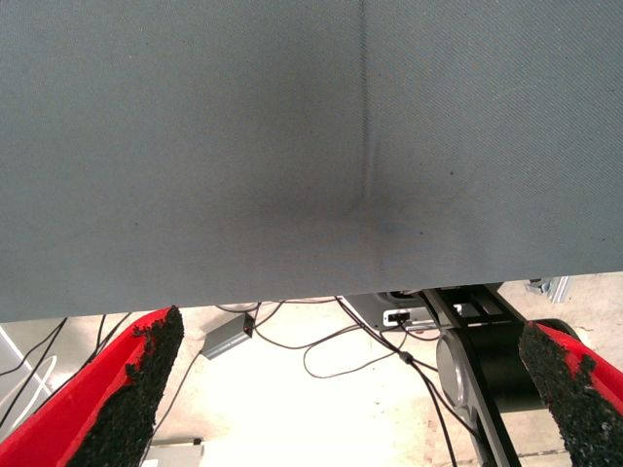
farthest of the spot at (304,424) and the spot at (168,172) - the spot at (304,424)
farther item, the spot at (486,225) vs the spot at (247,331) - the spot at (247,331)
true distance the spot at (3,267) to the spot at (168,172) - 12 cm
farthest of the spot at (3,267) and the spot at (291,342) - the spot at (291,342)
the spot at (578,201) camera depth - 21 cm
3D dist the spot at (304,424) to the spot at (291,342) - 55 cm
